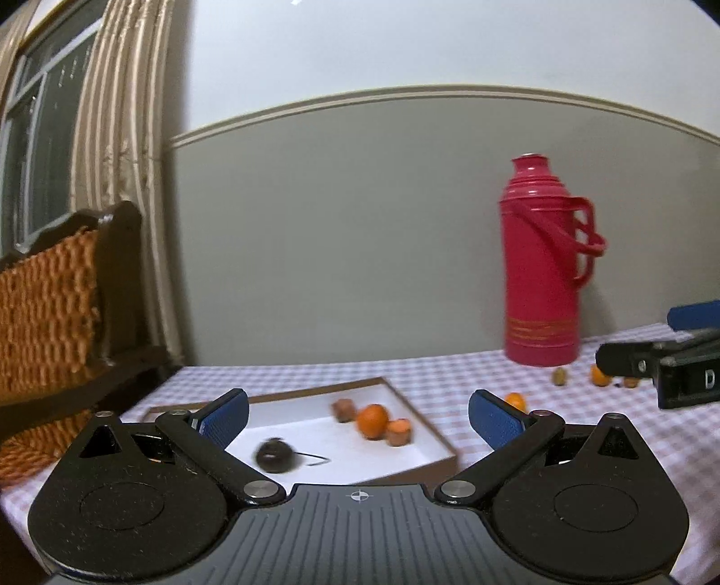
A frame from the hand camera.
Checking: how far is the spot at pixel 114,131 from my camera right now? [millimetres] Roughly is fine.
582
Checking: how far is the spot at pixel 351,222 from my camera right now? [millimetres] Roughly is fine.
660
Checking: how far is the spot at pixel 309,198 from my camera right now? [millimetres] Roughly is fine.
660
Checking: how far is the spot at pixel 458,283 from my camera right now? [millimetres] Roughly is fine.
659
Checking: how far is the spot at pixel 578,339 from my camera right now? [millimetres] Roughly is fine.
521
